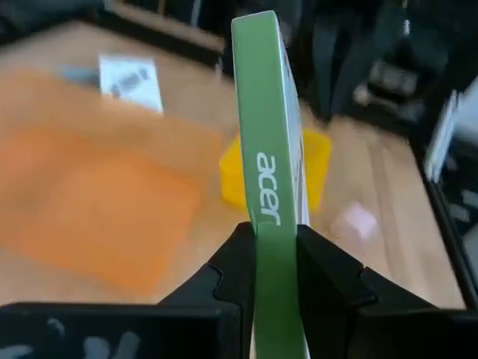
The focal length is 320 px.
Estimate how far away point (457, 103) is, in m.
0.569
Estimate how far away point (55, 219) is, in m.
0.305
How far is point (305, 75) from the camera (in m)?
0.276
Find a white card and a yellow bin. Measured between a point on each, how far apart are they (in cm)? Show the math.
White card: at (128, 81), depth ≈ 47.8 cm
Yellow bin: at (317, 144), depth ≈ 44.2 cm
Gap across the image ≈ 28.7 cm
Depth gap = 47.8 - 44.2 = 3.6 cm
Distance = sqrt(gap across the image^2 + depth gap^2) = sqrt(28.7^2 + 3.6^2) = 28.9 cm
